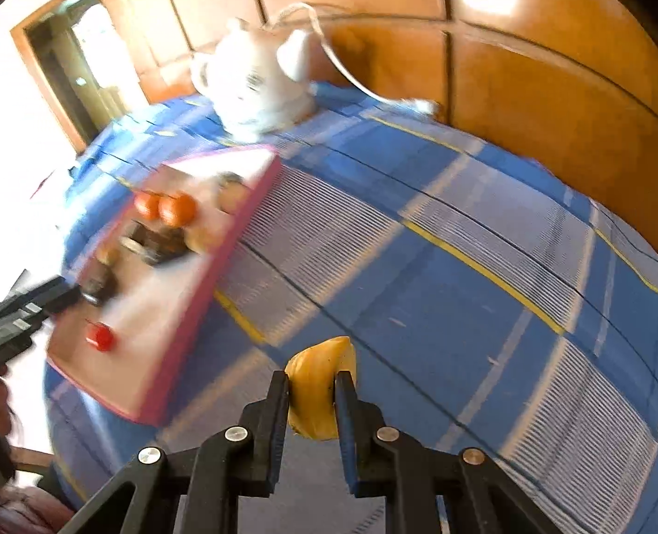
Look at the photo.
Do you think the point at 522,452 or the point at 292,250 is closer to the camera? The point at 522,452
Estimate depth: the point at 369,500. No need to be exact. 122 mm
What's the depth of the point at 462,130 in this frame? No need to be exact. 373 mm
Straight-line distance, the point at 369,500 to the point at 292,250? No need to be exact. 196 mm
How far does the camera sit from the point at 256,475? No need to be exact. 58 mm
